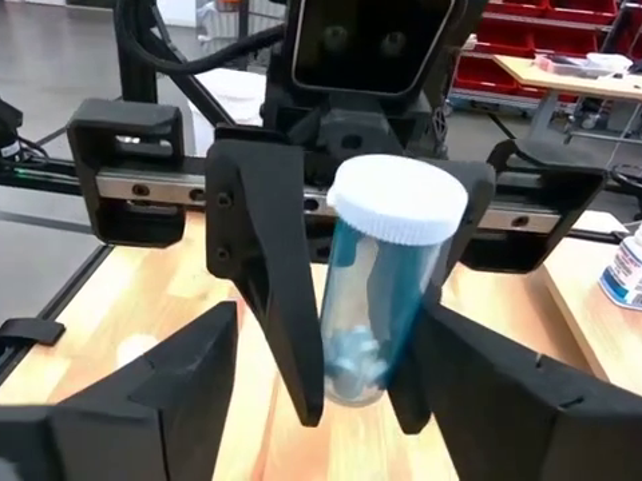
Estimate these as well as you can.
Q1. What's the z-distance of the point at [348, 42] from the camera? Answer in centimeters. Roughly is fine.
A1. 14

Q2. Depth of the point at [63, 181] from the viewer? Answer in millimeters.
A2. 605

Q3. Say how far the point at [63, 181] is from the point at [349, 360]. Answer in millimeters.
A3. 643

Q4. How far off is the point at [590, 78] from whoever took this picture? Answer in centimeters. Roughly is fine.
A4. 238

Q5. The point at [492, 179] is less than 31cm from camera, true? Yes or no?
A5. yes

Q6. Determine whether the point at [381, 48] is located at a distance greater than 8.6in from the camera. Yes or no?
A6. no

